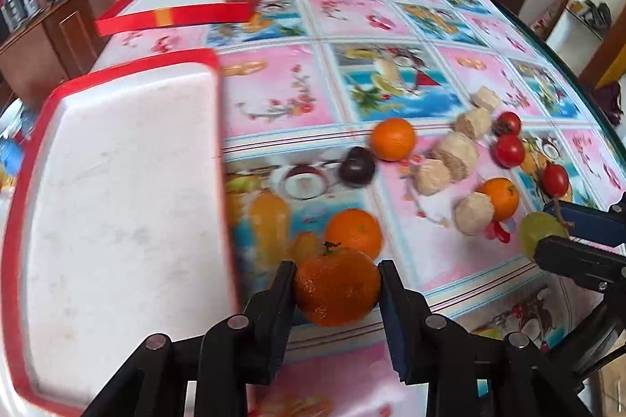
If this picture were rotated 90 degrees clockwise, which of the stemmed mandarin near (x=337, y=284) or the dark plum would be further left?
the stemmed mandarin
Would the stemmed mandarin near (x=337, y=284) lead if the stemmed mandarin near (x=337, y=284) and the dark plum got reeled in toward the camera together?
yes
If a depth map placed the stemmed mandarin near (x=337, y=284) at the distance where the dark plum really is, would the mapped distance for the stemmed mandarin near (x=337, y=284) be too low or too high?
too high
